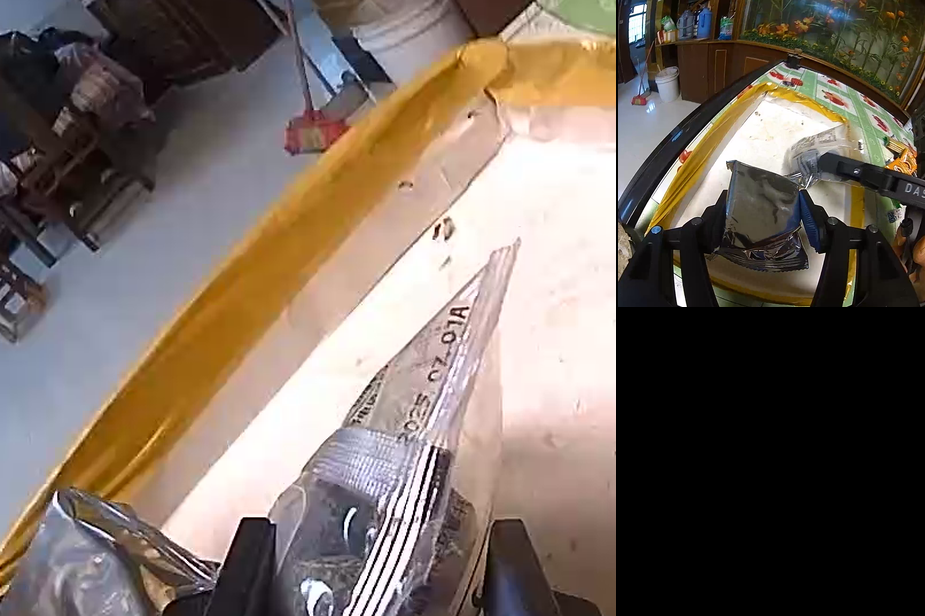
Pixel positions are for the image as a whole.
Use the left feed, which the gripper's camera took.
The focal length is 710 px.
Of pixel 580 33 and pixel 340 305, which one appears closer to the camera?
pixel 340 305

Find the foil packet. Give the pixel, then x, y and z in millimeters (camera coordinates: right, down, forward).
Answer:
(84, 588), at (-54, 65, 152)

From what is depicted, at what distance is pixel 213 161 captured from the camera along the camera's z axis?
2.95 metres

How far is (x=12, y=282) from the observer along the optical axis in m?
3.22

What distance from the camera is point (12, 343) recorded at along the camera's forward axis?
3136mm

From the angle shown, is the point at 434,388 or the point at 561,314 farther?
the point at 561,314

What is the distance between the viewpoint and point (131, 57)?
4.08 m

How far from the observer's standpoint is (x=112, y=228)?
3221 mm

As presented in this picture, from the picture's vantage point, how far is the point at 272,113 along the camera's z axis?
286.6 centimetres

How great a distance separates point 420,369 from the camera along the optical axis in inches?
4.51

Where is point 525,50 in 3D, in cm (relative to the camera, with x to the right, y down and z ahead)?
(7.1, -8.8, 21.9)

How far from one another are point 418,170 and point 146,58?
4272 millimetres

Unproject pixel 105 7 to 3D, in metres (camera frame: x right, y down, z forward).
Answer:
(-1.285, -1.866, 3.993)

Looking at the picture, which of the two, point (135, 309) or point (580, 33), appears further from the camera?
point (135, 309)

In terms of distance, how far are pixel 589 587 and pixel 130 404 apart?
0.15 metres

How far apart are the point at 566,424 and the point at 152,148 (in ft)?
12.11

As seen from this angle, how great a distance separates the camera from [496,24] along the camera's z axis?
1597 millimetres

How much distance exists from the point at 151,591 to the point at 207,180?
2.76 metres
